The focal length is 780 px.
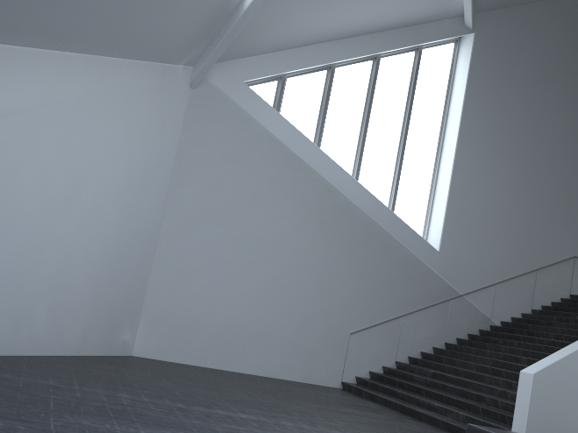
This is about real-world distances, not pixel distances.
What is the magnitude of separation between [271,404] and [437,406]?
4028 millimetres

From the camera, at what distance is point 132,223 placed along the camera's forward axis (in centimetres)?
1438

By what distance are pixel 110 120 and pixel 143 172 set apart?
5.76 feet

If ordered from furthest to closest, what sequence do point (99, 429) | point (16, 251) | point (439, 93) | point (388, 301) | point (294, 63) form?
point (439, 93) > point (388, 301) > point (294, 63) > point (16, 251) > point (99, 429)

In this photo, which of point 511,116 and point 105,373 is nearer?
point 105,373

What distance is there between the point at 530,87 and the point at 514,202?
325 cm

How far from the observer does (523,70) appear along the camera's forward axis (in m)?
21.6

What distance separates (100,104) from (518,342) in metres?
11.2

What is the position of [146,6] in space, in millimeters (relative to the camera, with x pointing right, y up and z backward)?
(-2252, 3333, -12132)

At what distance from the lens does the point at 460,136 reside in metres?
20.3

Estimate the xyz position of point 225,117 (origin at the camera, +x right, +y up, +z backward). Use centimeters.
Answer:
(-135, 212, -1647)

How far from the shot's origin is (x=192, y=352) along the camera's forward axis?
52.6ft

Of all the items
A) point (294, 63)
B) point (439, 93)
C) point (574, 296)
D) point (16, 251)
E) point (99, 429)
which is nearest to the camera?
point (99, 429)

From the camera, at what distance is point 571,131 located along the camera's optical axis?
22699 millimetres

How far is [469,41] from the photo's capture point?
2066 centimetres

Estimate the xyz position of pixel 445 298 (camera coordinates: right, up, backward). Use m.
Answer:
(3.93, -2.06, -19.95)

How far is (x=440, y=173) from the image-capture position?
20438 mm

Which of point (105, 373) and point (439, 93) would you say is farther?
point (439, 93)

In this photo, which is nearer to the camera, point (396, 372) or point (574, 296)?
point (396, 372)

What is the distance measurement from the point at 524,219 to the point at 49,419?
55.5ft

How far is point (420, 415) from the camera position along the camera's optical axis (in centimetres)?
1447

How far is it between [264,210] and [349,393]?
4427 mm

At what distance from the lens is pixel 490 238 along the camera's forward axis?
68.4 feet
